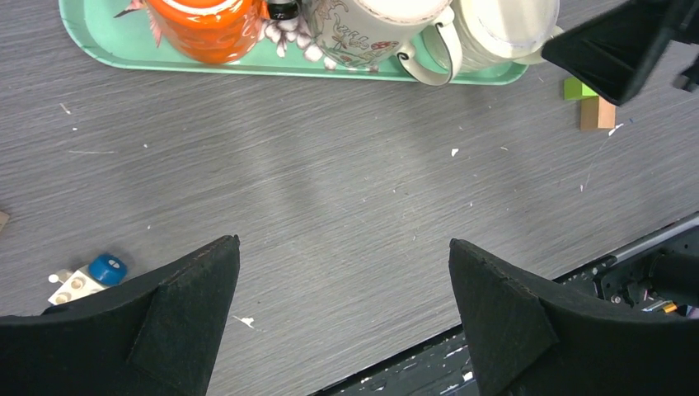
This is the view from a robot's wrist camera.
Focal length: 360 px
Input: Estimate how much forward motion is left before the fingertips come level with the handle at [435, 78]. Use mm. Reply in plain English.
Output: Along where the gripper points, the separation between its tips and the handle at [435, 78] is 235 millimetres.
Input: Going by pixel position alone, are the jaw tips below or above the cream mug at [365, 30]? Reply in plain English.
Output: The jaw tips appear below the cream mug at [365, 30] in the frame.
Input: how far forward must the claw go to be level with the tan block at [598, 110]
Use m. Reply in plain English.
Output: For the fingertips to be even with the tan block at [598, 110], the arm must advance 0.263 metres.
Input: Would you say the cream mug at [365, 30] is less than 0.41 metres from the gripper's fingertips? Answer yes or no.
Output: yes
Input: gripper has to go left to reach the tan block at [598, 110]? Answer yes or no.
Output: no
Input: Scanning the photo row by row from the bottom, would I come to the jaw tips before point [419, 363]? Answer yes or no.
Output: No.
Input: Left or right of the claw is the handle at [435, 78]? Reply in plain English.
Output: From the hand's current position, the handle at [435, 78] is to the right.
